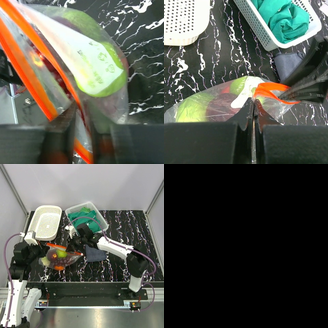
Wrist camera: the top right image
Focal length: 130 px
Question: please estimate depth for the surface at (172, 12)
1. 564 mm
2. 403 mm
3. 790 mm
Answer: 2

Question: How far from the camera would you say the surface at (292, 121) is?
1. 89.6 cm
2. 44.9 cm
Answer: 2

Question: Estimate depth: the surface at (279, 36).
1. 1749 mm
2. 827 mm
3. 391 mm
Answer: 3

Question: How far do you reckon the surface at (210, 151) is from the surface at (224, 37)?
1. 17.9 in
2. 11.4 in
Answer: 1

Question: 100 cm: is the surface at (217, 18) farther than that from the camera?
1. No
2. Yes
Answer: 1

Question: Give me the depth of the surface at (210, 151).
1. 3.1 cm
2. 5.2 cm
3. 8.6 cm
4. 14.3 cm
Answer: 1

